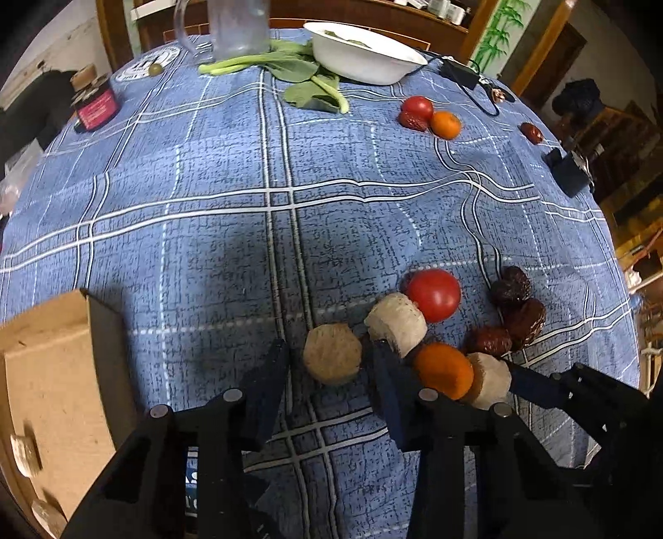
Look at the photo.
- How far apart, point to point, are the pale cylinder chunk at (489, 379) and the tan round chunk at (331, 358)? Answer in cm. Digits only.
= 8.3
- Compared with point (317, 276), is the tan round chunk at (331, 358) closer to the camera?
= yes
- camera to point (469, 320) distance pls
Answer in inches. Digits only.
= 5.7
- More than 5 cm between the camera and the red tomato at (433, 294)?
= yes
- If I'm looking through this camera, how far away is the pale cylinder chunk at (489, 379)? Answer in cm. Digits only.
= 10.6
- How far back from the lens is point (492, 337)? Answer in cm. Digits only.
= 12.7
